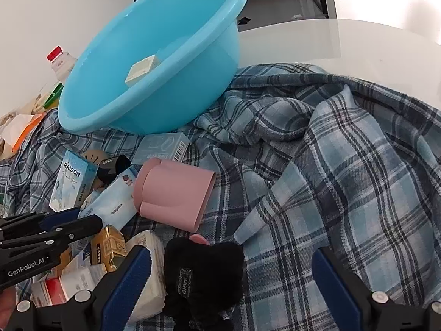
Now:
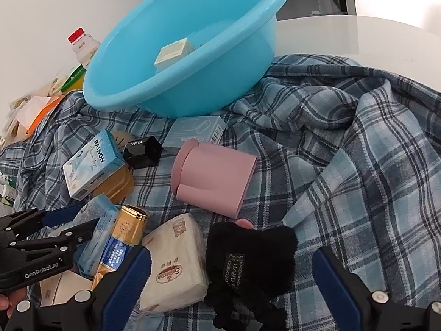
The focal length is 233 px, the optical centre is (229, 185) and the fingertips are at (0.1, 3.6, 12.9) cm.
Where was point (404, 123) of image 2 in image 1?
[362, 130]
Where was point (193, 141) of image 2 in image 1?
[154, 159]
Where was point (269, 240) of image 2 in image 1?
[215, 255]
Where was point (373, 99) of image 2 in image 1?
[328, 108]
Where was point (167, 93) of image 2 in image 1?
[135, 111]
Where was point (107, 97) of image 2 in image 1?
[79, 119]
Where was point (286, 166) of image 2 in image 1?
[242, 180]
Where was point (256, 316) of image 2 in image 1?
[206, 327]
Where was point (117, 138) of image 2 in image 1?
[92, 156]
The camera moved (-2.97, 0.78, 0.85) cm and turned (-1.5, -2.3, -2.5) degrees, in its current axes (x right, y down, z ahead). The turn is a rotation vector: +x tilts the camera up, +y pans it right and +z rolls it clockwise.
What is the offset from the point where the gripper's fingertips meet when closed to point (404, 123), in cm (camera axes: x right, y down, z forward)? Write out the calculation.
Same point in image 1: (362, 130)
Lens distortion: too large to triangulate
Estimated depth ~ 15.2 cm
Right of the camera ~ 14.9 cm
Down from the camera ~ -5.3 cm
From the fingertips = (right, down, depth) - fingertips = (14.9, -5.3, 15.2) - (0.1, 3.6, 12.9) = (14.8, -8.9, 2.3) cm
Between the fingers? no
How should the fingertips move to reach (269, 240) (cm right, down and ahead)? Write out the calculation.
Same point in image 1: (215, 255)
Lens distortion: small
Without the rotation = (215, 255) rotated by (1.5, 2.3, 2.5) degrees = (222, 248)
Parallax in x = 222 - 269 = -47 px
Pixels from centre = 222 - 229 = -7 px
Depth = (focal length * move right - pixels from centre * move ahead) / parallax = (233 * (-2.97) - (-7) * 0.85) / (-47) = (-692.01 - (-5.95)) / (-47) = -686.06 / (-47) = 14.6 cm
Right of the camera = (x - centre x) * depth / focal length = (269 - 229) * 14.6 / 233 = 2.5 cm
Down from the camera = (y - centre y) * depth / focal length = (240 - 185) * 14.6 / 233 = 3.4 cm
From the fingertips = (right, down, depth) - fingertips = (2.5, 3.4, 14.6) - (0.1, 3.6, 12.9) = (2.4, -0.2, 1.7) cm
Between the fingers? no
